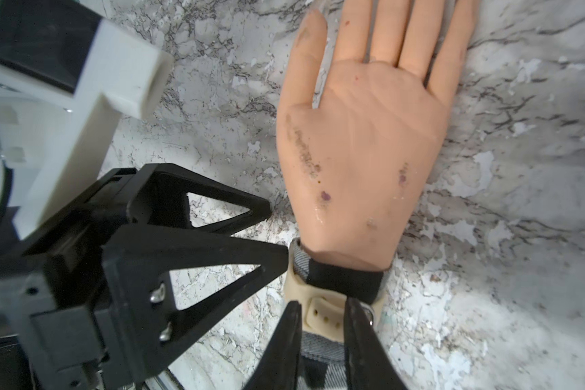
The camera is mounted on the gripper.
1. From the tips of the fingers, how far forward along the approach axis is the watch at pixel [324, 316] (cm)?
0.5 cm
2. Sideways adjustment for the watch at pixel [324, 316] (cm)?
right 0.3 cm
